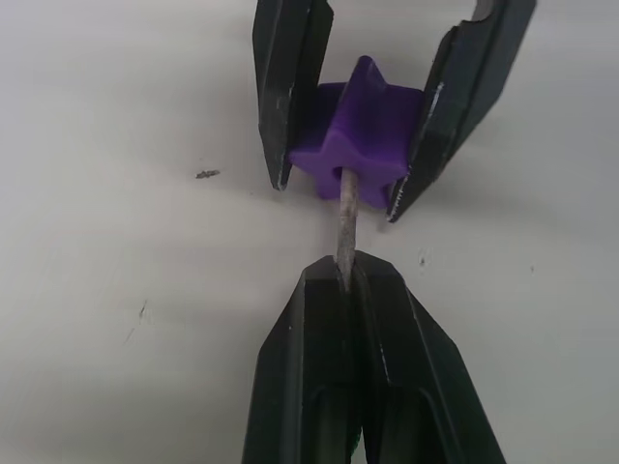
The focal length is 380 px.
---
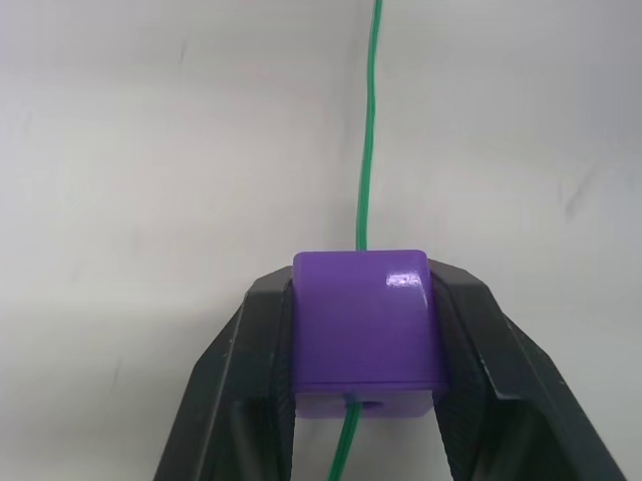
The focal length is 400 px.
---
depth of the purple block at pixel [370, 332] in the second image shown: 0.075 meters
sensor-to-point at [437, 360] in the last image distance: 0.073 meters
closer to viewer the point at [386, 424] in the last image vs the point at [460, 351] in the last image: The point at [460, 351] in the last image
